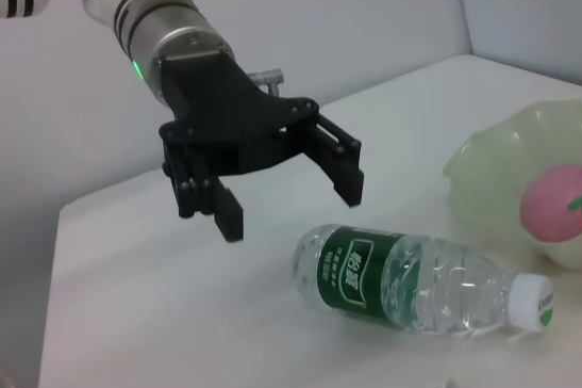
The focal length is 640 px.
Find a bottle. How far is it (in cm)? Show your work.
Position in the image: (415, 281)
Endpoints: (293, 262), (552, 305)
Size in pixels = √((552 − 293)² + (305 − 262)²) = 263 px
Actual size ≈ 17.7 cm
Depth = focal length × actual size ÷ size in pixels = 640 × 17.7 ÷ 263 = 43.1 cm
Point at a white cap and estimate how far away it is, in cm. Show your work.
Position in the image: (530, 297)
Endpoints: (530, 274), (530, 329)
Size in pixels = 329 − 274 = 55 px
Actual size ≈ 3.1 cm
Depth = focal length × actual size ÷ size in pixels = 640 × 3.1 ÷ 55 = 36.1 cm
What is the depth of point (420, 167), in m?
0.65
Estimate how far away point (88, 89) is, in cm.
81.7
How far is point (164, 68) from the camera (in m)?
0.38
